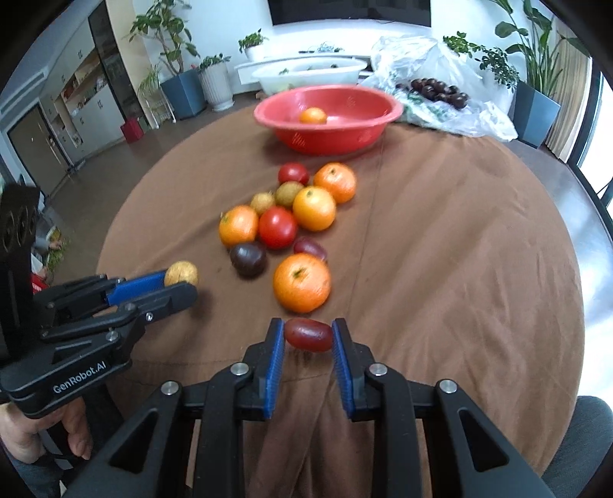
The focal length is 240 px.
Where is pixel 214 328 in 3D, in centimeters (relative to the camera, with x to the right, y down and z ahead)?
(-7.1, 4.7, 16.4)

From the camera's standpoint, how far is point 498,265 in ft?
0.528

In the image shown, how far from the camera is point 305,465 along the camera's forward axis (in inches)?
4.15

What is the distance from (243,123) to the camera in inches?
14.83

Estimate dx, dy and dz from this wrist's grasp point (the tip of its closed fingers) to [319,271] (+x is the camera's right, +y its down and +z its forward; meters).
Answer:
(0.007, -0.033, 0.022)

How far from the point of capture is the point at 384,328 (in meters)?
0.150

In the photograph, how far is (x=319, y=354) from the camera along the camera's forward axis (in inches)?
5.73

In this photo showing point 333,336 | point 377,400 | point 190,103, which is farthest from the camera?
point 190,103

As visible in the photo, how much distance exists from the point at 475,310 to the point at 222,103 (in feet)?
8.175

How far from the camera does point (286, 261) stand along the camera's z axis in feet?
0.521

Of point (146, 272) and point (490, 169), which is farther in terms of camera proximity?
point (490, 169)

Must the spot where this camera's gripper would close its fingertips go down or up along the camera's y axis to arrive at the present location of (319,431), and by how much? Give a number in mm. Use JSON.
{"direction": "down", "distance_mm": 65}

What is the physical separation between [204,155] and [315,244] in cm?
27.7

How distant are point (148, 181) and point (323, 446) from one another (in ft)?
1.432

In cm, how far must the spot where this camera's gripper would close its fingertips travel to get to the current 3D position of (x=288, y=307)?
3.0

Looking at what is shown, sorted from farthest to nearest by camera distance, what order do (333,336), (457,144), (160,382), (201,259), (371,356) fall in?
(457,144) > (201,259) > (160,382) > (333,336) > (371,356)

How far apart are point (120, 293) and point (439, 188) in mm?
311

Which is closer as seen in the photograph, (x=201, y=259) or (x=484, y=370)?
(x=484, y=370)

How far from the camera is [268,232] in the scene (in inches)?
7.16

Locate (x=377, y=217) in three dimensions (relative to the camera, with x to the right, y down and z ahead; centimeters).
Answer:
(6.3, -4.4, 20.4)

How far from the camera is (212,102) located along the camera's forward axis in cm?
174.7

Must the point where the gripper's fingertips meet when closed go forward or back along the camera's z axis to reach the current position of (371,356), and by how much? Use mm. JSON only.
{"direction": "back", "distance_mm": 39}

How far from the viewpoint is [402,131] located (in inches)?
11.64

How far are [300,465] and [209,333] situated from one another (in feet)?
0.375

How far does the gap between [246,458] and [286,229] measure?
170 mm

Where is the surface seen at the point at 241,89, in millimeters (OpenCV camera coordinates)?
(-678, -1821, 1846)

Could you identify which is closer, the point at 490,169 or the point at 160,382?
the point at 160,382
